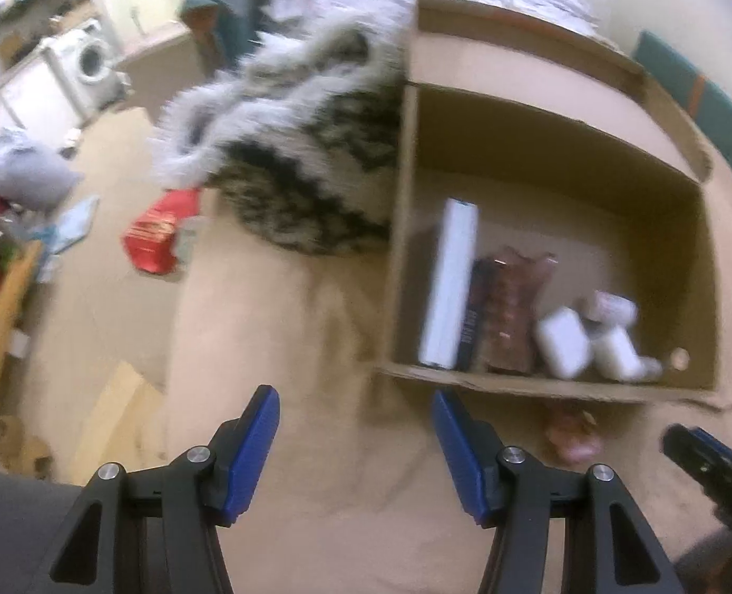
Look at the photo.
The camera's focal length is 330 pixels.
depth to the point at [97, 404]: 0.521 metres
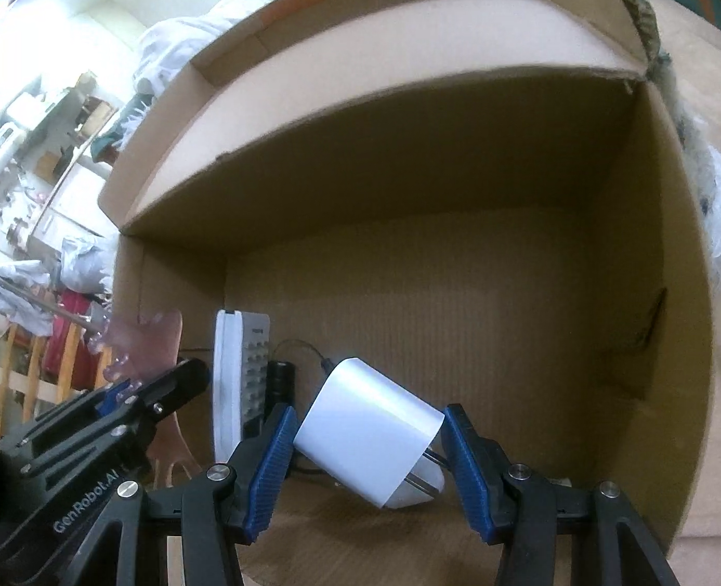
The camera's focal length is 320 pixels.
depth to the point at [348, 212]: 0.177 metres
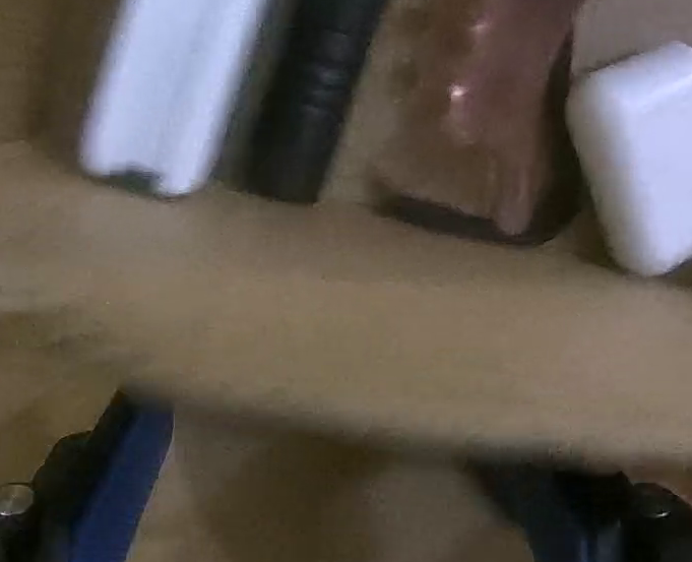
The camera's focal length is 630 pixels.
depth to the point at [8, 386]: 0.118 metres
